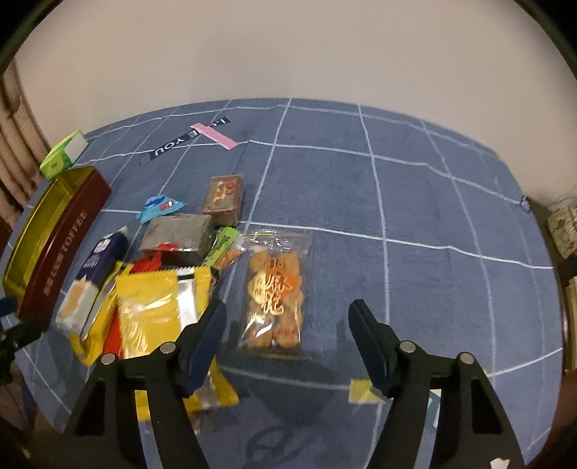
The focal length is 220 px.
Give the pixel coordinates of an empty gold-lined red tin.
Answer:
(53,249)

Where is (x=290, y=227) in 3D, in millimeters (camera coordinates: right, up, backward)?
(3, 16, -197)

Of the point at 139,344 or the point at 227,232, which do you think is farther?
the point at 227,232

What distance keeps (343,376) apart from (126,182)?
1.140ft

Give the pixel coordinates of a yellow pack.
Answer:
(158, 306)

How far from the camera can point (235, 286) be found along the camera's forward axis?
16.9 cm

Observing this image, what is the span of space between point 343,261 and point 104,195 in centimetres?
32.0

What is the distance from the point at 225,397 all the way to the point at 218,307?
6.4cm

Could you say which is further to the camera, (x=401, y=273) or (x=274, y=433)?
(x=401, y=273)

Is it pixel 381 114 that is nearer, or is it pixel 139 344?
pixel 139 344

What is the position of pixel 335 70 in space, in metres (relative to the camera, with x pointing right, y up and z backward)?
(0.084, 0.302, -0.292)

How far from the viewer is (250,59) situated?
29.4 centimetres

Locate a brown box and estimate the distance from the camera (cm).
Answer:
(223, 193), 19.3 cm

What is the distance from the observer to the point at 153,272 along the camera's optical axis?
13.3 cm

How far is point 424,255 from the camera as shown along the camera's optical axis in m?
0.177

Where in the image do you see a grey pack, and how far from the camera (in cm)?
[176, 234], 16.4 cm

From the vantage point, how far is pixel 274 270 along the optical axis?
155mm

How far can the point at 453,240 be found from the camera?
185 millimetres

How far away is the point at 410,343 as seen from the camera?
0.072 meters

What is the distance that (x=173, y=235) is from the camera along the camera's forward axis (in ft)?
0.537

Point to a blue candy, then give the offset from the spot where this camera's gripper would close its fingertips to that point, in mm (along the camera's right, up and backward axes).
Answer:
(160,207), offset (-121, 71, -54)

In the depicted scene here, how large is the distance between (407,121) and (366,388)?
0.404 m
